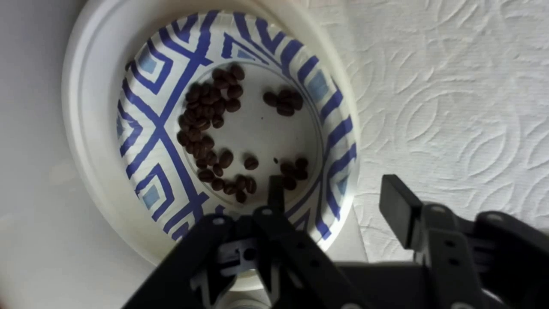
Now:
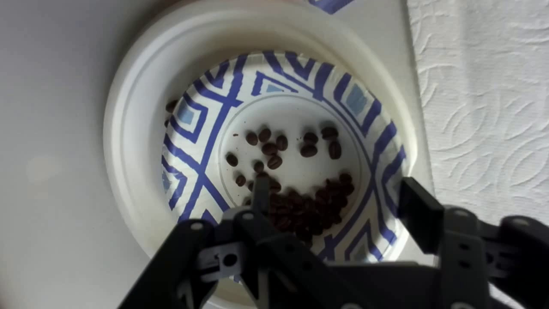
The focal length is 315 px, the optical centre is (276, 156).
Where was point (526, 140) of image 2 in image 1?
[414, 93]
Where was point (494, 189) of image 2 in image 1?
[392, 146]
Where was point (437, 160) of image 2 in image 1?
hidden
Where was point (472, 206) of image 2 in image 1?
[375, 165]
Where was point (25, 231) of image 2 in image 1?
[4, 219]
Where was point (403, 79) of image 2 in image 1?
hidden
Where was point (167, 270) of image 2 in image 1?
on the gripper
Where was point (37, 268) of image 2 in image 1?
[17, 253]
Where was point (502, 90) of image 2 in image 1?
[385, 43]
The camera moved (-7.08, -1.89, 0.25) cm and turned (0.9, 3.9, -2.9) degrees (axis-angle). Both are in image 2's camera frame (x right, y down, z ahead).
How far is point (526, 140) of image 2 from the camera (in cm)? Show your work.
Match in image 1: (414, 93)
Lens distortion: small
Corrected for the turn = (414, 93) rotated by (-0.9, -3.9, 2.9) degrees = (392, 106)
Shift in x = 392 − 526 = -134 px
Pixels from centre = 392 − 276 = 116 px
Depth = (focal length × move right − pixels from centre × move ahead) / shift = (315 × (-7.08) − 116 × 0.25) / (-134) = (-2230.2 − 29) / (-134) = -2259.2 / (-134) = 16.9 cm
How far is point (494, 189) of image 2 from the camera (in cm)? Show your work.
Match in image 1: (392, 146)
Lens distortion: small
Corrected for the turn = (392, 146) rotated by (-0.9, -3.9, 2.9) degrees = (368, 156)
Shift in x = 368 − 494 = -126 px
Pixels from centre = 368 − 276 = 92 px
Depth = (focal length × move right − pixels from centre × move ahead) / shift = (315 × (-7.08) − 92 × 0.25) / (-126) = (-2230.2 − 23) / (-126) = -2253.2 / (-126) = 17.9 cm
